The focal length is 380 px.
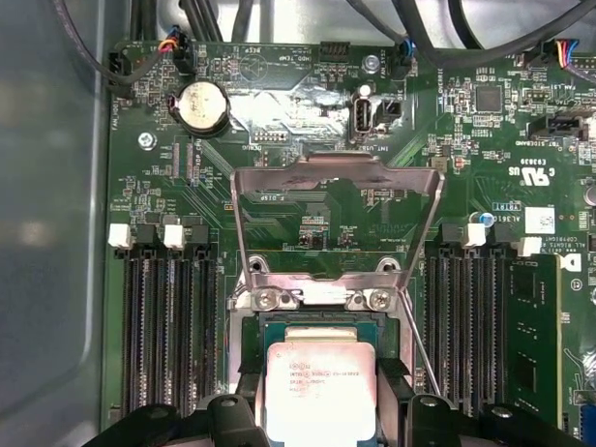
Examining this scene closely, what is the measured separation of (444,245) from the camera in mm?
150

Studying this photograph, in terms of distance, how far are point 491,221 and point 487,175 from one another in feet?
0.07

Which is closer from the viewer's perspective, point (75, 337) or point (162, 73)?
point (75, 337)

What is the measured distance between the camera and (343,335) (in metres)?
0.15

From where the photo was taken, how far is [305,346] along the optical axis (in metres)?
0.15

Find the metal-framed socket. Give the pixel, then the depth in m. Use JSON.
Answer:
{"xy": [324, 299], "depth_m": 0.156}

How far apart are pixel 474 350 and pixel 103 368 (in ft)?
0.51

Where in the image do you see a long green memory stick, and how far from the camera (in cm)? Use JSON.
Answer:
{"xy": [532, 342], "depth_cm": 14.1}

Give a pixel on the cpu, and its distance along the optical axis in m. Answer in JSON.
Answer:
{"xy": [322, 387], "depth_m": 0.145}

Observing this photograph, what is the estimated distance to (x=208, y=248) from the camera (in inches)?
5.94

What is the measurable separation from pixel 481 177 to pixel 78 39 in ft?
0.54

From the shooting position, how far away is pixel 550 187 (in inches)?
6.51

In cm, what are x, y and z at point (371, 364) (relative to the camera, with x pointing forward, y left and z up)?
(14.5, -2.8, -5.4)

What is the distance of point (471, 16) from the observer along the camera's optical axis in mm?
183

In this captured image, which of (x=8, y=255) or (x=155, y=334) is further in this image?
(x=155, y=334)

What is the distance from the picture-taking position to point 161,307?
0.515 ft

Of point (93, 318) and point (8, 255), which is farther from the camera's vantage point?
point (93, 318)

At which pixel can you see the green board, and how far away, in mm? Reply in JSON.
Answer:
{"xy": [156, 191], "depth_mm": 161}

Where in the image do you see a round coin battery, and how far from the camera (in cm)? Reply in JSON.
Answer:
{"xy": [200, 106], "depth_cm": 15.8}

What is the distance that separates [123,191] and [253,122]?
0.06 metres

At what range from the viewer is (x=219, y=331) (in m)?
0.16

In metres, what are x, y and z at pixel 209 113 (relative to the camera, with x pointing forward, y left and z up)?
(0.157, 0.036, 0.045)
